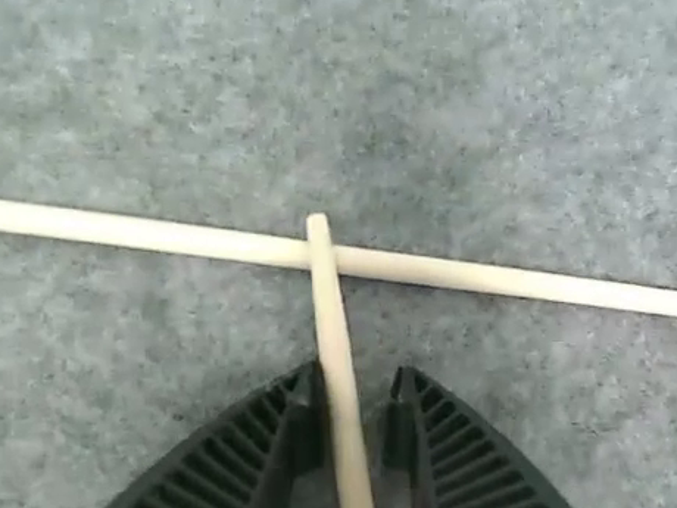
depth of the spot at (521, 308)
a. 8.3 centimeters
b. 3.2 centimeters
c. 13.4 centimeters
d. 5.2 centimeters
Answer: c
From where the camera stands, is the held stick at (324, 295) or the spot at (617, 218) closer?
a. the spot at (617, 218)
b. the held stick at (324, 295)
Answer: b
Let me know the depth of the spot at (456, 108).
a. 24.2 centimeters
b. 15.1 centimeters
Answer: b
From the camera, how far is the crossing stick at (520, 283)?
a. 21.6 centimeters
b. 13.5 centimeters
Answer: b
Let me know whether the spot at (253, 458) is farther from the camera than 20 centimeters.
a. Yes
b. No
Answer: b
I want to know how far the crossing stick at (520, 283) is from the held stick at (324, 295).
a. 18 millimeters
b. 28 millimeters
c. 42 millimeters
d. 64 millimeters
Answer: c
